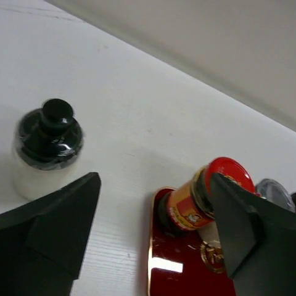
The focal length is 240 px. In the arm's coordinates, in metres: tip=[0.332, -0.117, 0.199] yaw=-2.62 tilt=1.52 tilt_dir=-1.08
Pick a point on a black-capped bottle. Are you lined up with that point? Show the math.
Black-capped bottle: at (47, 148)
Where the gripper would land if it went straight down: (78, 246)
Error right in the picture: about -0.064 m
Error up in the picture: about 0.049 m
Picture right, in the arm's axes = (cos(yaw), sin(yaw)) = (cos(-2.62), sin(-2.62)) = (-0.867, -0.498)
Picture up, in the arm's axes = (-sin(yaw), cos(yaw)) = (0.498, -0.867)
Move = error right * picture right + error up * picture up = -0.064 * (-0.867, -0.498) + 0.049 * (0.498, -0.867) = (0.080, -0.011) m
Goal = tip + move = (0.332, -0.117) + (0.080, -0.011) = (0.412, -0.128) m
Distance to move = sqrt(0.080^2 + (-0.011)^2) = 0.081 m
Lined up (within 0.02 m)? 0.081 >= 0.02, so no
